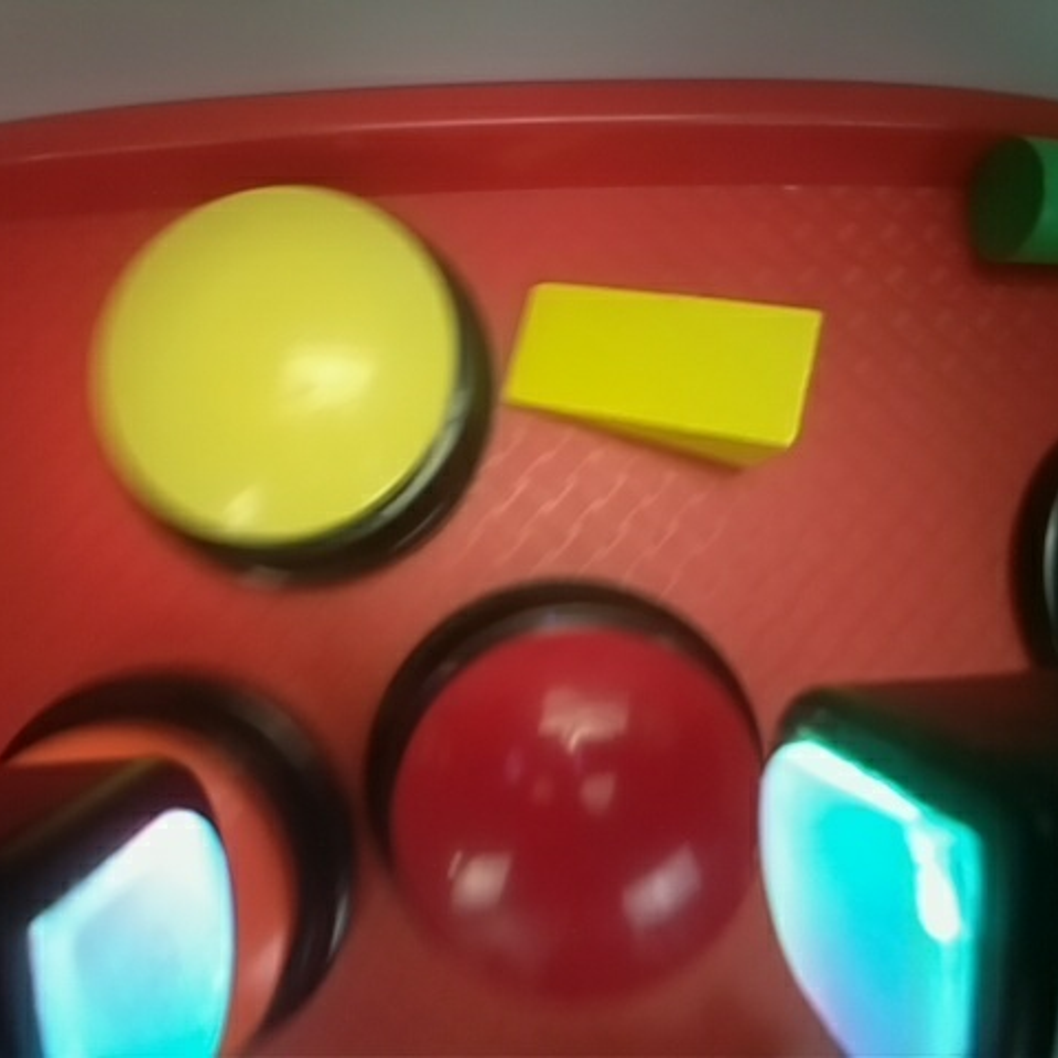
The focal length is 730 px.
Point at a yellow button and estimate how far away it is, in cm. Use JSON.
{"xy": [281, 331], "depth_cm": 13.7}
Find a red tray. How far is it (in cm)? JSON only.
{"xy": [1, 578], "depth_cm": 16.8}
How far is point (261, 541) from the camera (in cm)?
13.7
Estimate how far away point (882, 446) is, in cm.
17.4
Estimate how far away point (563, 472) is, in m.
0.171
